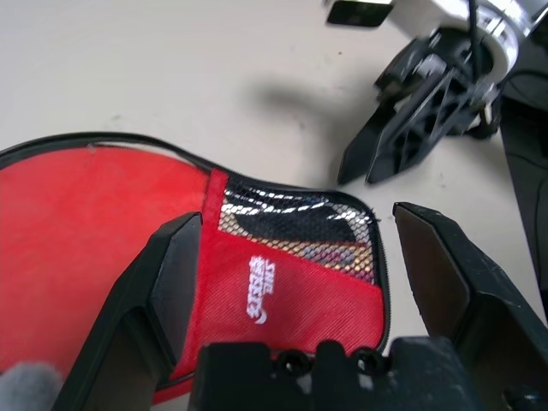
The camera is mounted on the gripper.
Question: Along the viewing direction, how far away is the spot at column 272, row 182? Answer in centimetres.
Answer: 24.7 cm

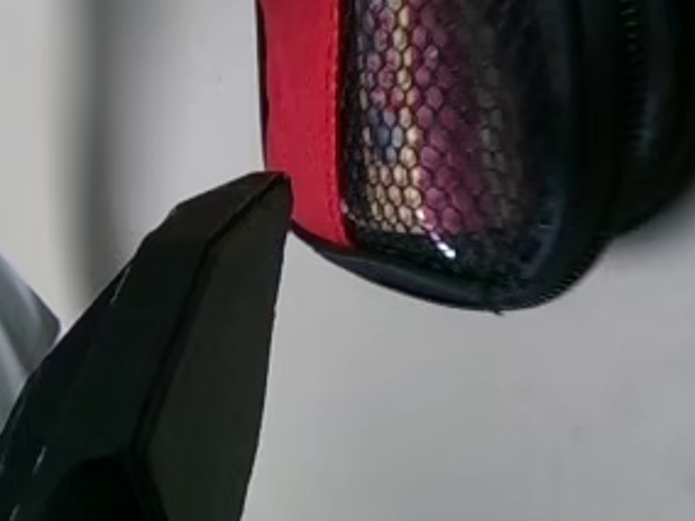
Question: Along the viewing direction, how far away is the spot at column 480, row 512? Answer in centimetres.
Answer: 21.0 cm

